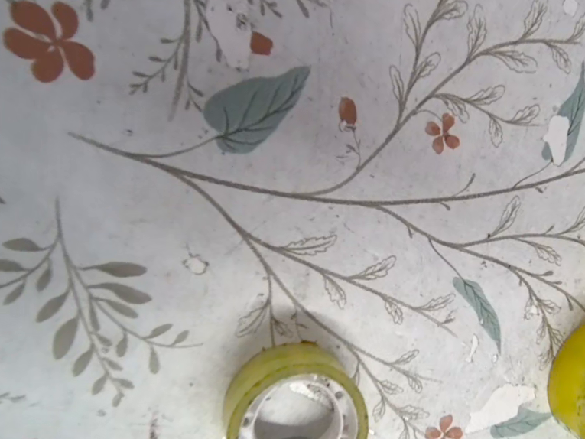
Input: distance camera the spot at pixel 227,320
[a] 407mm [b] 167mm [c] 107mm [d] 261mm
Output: [b] 167mm
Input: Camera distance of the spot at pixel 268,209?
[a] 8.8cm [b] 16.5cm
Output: [b] 16.5cm
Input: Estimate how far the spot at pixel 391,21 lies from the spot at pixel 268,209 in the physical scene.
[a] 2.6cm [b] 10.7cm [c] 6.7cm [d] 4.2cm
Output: [c] 6.7cm
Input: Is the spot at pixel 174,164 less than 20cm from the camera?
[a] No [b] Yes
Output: [b] Yes
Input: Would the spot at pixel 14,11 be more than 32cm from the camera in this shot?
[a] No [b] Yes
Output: [a] No
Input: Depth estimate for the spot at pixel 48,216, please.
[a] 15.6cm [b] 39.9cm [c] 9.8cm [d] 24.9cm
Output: [a] 15.6cm
